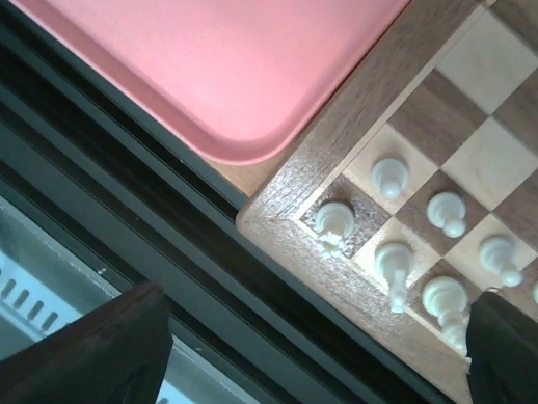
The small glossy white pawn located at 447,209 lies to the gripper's right.
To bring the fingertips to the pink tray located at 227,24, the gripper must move 45 mm to the left, 49 mm up and 128 mm forward.
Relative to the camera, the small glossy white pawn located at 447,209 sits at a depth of 172 mm.
